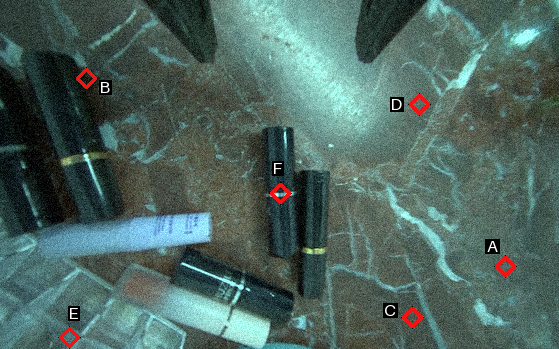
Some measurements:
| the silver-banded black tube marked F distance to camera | 13.2 centimetres |
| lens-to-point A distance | 20.2 centimetres |
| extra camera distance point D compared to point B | 4.5 centimetres |
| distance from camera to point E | 12.4 centimetres |
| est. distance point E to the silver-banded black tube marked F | 13.8 centimetres |
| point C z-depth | 18.2 centimetres |
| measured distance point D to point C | 16.7 centimetres |
